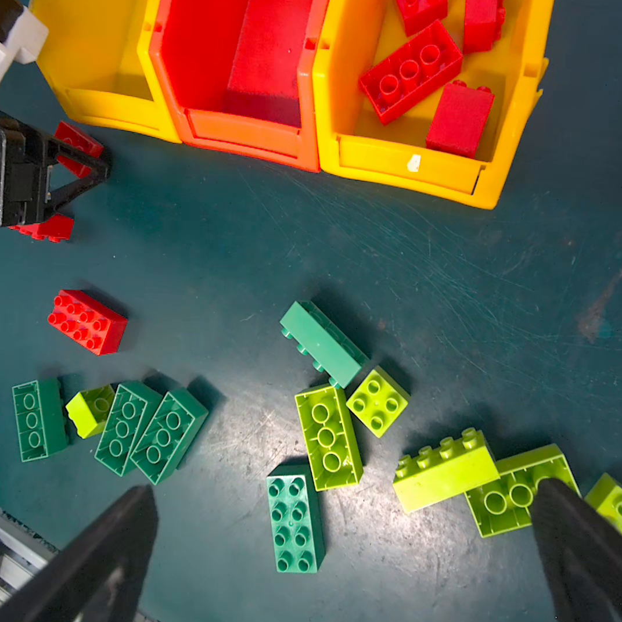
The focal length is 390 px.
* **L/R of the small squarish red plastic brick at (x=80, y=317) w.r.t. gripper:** left
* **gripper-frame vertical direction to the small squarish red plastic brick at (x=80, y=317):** down
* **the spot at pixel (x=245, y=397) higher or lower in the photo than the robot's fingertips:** higher
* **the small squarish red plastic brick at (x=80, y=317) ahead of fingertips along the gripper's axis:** 9 inches
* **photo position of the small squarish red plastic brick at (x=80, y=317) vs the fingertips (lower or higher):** higher
